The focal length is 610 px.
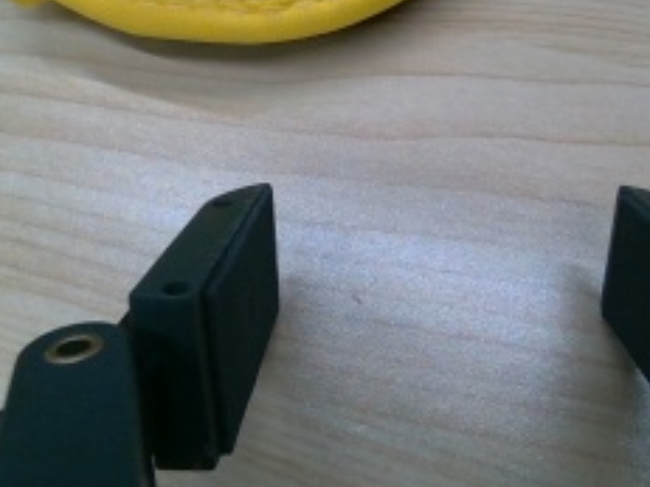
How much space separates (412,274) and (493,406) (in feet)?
0.089

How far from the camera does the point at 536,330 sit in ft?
0.347

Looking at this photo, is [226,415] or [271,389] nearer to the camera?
[226,415]

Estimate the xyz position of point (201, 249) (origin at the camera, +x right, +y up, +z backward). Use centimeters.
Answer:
(-1.5, -0.1, -7.7)

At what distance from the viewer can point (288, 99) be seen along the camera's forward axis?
0.132 m

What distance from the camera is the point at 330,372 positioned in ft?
0.349

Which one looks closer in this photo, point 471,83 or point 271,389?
point 271,389

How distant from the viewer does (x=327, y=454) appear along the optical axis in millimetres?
101

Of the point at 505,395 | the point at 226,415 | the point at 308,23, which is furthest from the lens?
the point at 308,23

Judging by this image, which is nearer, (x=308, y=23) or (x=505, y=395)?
(x=505, y=395)

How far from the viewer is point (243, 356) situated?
0.080 m

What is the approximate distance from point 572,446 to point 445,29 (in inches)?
3.63

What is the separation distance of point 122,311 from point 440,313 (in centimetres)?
5.7

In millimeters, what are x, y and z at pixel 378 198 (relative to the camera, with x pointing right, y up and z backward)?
(11, 9, -120)

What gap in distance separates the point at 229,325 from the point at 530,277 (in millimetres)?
61

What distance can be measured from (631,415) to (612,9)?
0.308 feet

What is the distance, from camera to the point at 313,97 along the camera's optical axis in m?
0.131

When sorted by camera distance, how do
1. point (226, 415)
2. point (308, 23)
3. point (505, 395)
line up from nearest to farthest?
point (226, 415)
point (505, 395)
point (308, 23)

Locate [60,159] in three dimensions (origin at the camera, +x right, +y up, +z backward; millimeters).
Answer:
(-53, 17, -130)

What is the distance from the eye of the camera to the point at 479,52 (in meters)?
0.133

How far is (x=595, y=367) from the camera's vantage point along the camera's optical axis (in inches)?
4.02

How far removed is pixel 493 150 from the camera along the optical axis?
0.122m
